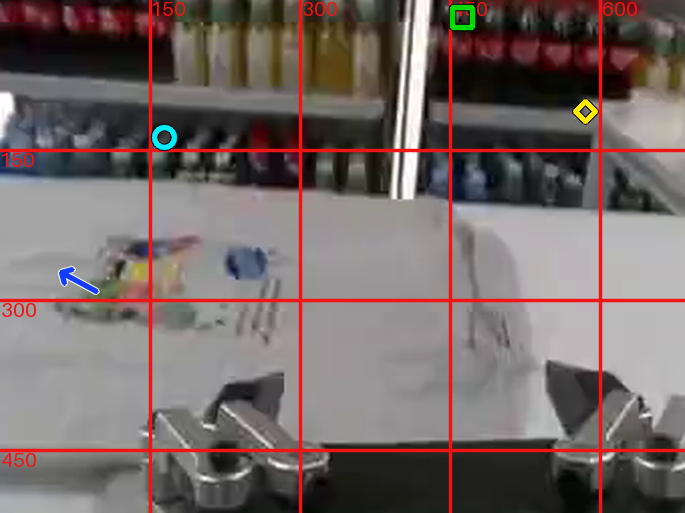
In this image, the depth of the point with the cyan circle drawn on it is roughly 1.58 m.
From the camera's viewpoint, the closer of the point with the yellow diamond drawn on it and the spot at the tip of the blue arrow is the spot at the tip of the blue arrow.
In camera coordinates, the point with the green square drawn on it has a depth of 1.34 m.
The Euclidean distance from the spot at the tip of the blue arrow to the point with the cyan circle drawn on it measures 1.11 m.
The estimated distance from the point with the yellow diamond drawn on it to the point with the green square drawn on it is 0.34 m.
